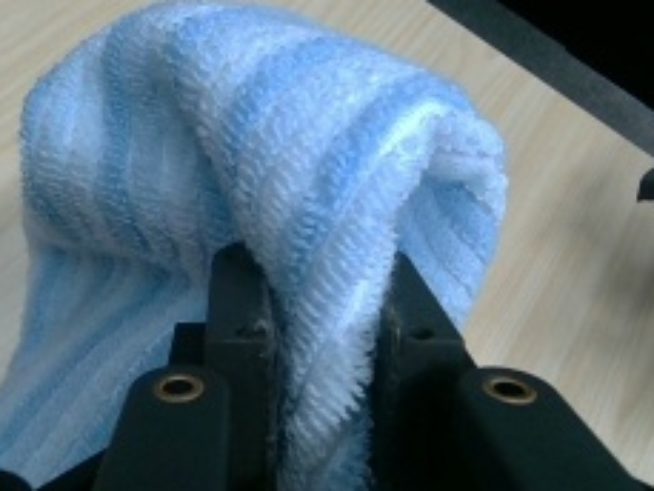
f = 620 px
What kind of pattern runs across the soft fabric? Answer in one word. Stripes
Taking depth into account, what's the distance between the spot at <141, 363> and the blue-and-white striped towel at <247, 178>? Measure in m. 0.046
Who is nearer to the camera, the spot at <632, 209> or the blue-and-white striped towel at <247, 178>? blue-and-white striped towel at <247, 178>
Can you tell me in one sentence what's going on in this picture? A black gripper is holding a fuzzy light blue and white cloth above a pale wood-grain surface.
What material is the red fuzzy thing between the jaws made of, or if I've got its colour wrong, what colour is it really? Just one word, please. Blue
